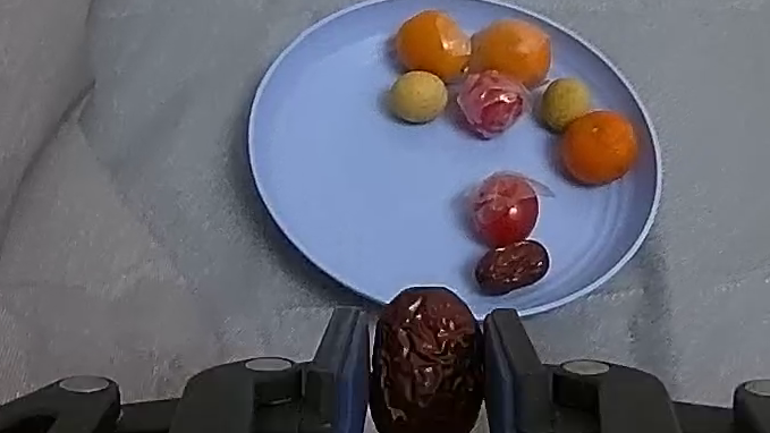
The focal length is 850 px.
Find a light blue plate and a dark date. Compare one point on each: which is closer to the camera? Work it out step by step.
Light blue plate: pixel (370, 192), depth ~ 40.2 cm
Dark date: pixel (426, 387), depth ~ 13.6 cm
Depths: 13.6 < 40.2
Closer: dark date
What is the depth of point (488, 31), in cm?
44.3
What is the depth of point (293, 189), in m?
0.392
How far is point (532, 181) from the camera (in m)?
0.398
